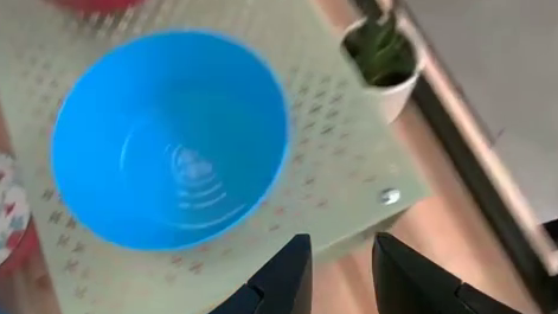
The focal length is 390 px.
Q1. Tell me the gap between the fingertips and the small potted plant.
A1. 256 mm

